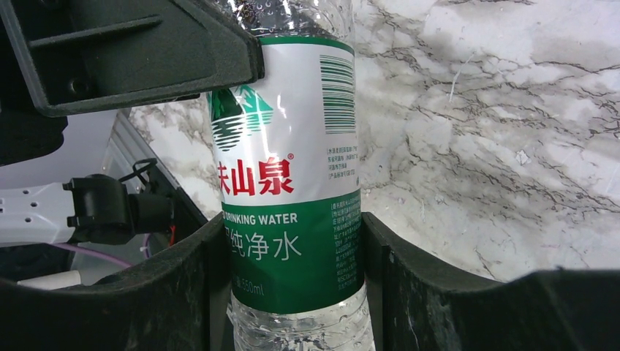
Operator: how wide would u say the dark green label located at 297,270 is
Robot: 2 inches wide.
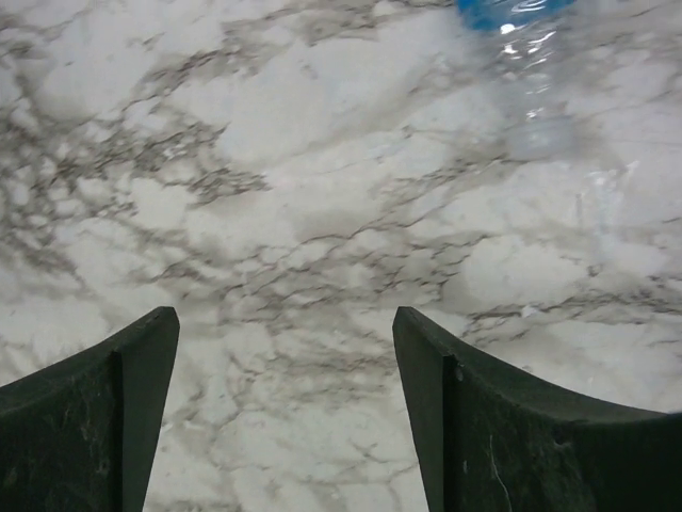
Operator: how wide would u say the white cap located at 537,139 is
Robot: 1 inch wide.
